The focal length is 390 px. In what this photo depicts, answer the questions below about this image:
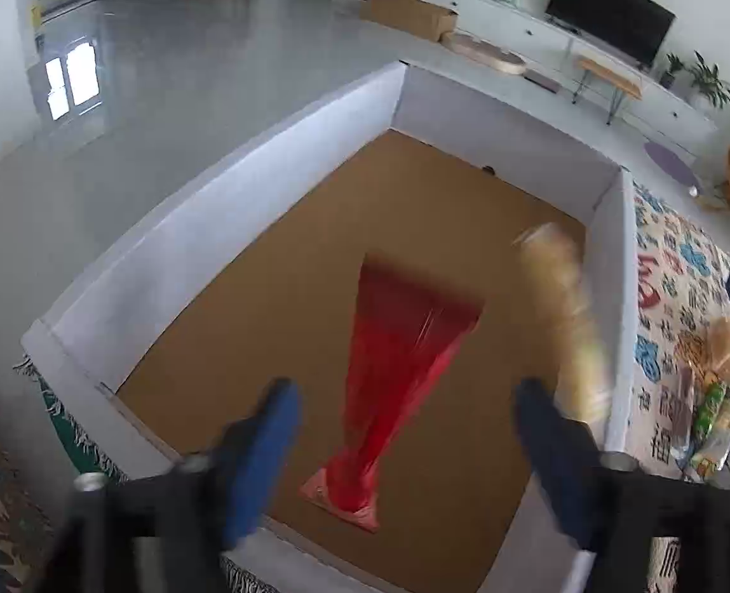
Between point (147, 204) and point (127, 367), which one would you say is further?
point (147, 204)

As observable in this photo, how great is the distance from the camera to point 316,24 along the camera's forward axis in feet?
7.230

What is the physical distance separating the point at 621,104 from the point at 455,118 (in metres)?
2.505

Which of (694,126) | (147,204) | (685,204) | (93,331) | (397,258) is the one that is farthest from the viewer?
(694,126)

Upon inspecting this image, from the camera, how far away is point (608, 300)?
25.7 cm

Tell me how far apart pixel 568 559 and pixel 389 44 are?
2.613 metres

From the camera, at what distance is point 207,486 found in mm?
73

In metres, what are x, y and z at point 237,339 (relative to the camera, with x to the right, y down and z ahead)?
(-0.096, 0.032, 0.280)

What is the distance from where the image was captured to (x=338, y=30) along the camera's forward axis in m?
2.175

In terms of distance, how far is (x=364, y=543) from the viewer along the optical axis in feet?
0.683

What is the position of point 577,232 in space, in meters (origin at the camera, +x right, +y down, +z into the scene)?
(0.256, -0.077, 0.419)

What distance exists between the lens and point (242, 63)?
1.742 meters

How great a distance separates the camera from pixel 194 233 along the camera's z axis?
258 millimetres

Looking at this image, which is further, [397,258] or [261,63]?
[261,63]

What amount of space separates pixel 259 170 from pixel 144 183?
1158 millimetres

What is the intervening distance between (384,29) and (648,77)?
1.904 meters

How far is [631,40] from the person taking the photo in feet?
5.778

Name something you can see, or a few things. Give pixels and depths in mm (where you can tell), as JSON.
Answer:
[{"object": "red snack packet", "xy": [399, 367]}, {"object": "beige snack packet", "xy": [565, 317]}, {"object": "white box", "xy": [196, 240], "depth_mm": 264}]
